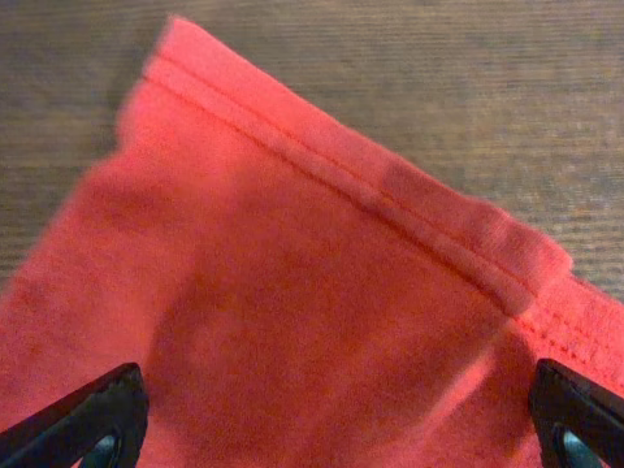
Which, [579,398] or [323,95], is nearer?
[579,398]

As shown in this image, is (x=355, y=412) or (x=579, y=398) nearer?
(x=579, y=398)

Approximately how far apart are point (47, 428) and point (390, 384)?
0.230ft

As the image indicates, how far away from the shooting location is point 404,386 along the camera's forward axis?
0.102 m

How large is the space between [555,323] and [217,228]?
0.090 m

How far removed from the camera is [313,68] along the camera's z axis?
11.7 centimetres

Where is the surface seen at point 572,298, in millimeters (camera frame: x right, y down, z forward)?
(66, 16, 101)

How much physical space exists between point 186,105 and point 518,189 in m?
0.093

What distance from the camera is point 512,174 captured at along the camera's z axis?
0.356 feet

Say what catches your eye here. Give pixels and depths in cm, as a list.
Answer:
- sleeve cloth [290,299]: 10.9 cm

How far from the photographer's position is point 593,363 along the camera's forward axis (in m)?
0.098

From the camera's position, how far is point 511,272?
10.2 cm

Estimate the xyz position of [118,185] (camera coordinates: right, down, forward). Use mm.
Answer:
(-52, -13, 118)

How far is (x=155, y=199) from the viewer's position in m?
0.116

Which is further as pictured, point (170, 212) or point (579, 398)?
point (170, 212)

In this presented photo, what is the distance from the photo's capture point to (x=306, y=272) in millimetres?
110

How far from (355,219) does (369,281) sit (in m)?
0.017

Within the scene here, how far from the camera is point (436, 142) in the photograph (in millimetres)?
111
